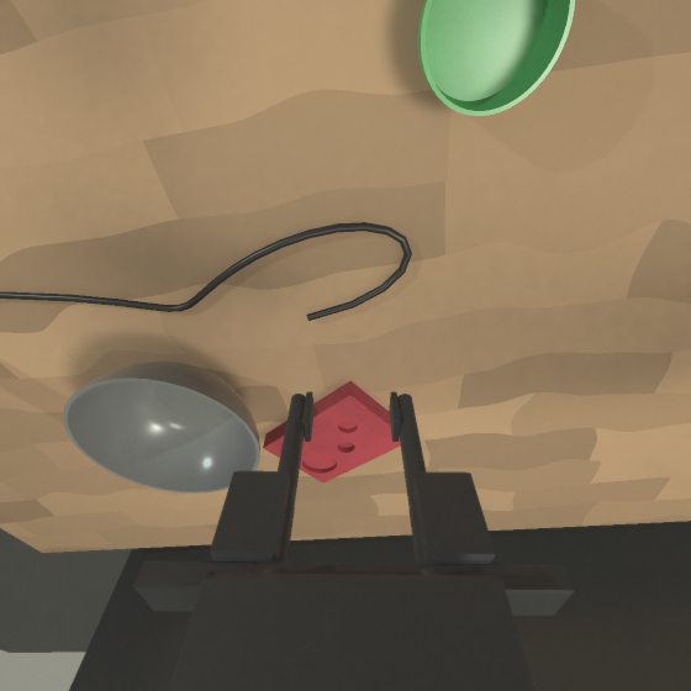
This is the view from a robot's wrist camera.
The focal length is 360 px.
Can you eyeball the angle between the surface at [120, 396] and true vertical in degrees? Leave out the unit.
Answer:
42
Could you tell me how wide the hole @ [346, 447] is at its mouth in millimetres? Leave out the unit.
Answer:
17
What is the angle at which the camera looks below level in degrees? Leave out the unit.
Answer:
51
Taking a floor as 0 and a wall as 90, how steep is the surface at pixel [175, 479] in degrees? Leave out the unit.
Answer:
73
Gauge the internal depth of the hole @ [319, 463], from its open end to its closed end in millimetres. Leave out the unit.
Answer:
5
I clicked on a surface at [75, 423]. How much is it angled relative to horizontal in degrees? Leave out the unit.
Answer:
75
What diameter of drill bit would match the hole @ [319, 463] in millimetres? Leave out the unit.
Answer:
35
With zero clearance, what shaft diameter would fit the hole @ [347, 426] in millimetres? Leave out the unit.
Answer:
18
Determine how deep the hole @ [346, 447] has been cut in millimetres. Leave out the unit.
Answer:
6
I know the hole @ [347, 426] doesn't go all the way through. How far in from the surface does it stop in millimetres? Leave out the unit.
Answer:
5
